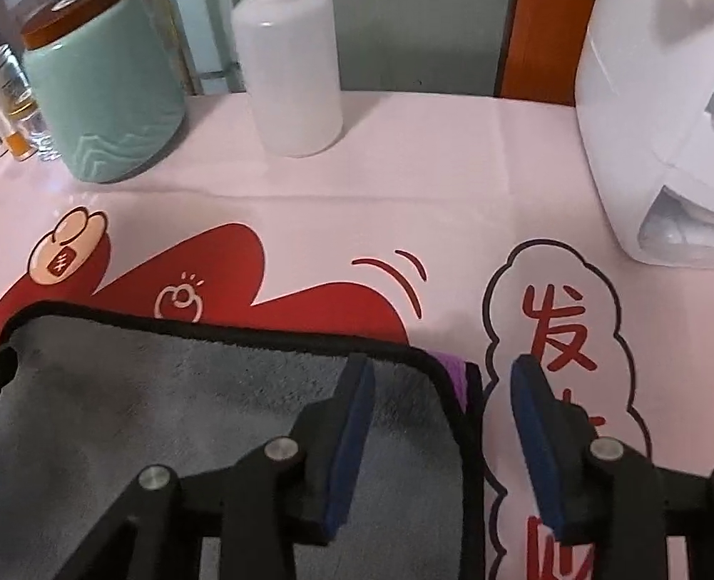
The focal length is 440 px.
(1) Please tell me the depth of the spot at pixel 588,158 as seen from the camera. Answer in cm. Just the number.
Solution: 26.2
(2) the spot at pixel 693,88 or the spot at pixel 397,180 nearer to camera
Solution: spot at pixel 693,88
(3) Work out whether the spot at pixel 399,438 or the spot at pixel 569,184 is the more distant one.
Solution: spot at pixel 569,184
